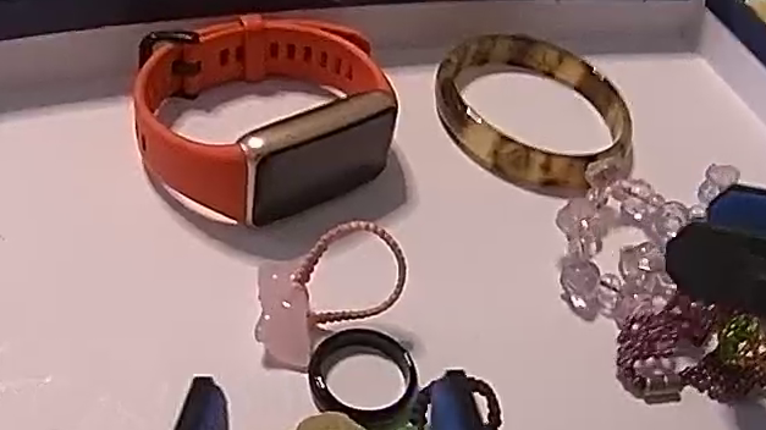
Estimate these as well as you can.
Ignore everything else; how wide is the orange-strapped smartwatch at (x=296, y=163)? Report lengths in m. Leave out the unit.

0.061

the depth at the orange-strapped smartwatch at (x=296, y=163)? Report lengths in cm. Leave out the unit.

16.8

